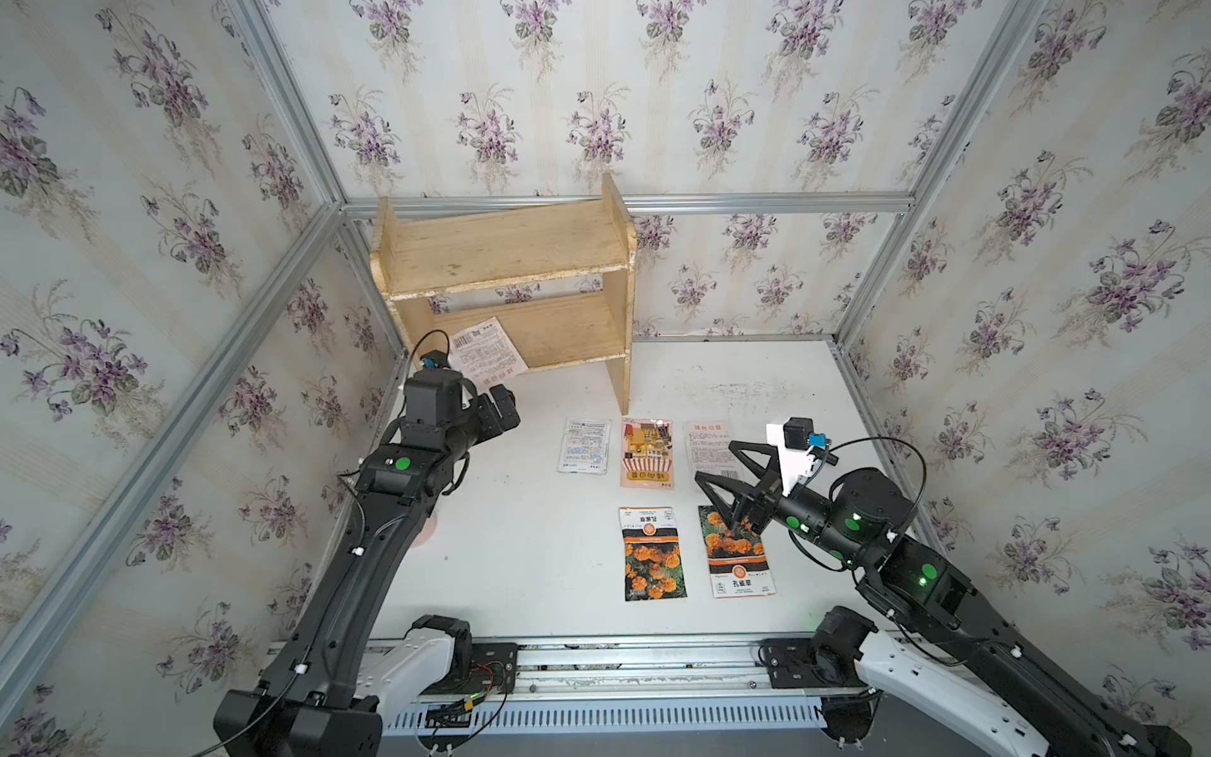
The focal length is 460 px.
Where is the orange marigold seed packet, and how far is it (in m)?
(653, 568), 0.846 m
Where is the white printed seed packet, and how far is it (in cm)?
(586, 441), 102.2 cm
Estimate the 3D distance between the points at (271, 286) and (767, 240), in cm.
98.8
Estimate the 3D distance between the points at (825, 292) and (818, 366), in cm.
19.0
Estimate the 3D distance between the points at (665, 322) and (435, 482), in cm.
85.8
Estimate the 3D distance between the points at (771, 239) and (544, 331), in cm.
56.9
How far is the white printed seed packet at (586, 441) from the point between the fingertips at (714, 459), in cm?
43.3
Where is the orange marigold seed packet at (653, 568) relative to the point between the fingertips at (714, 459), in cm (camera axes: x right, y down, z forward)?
-6.4, 23.4, 20.9
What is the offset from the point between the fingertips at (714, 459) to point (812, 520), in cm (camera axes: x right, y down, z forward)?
9.4, 5.6, -9.3
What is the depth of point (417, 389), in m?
0.526
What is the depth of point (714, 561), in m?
0.859
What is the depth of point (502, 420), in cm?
67.2
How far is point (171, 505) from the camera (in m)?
0.612
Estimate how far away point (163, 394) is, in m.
0.603
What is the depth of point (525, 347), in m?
0.924
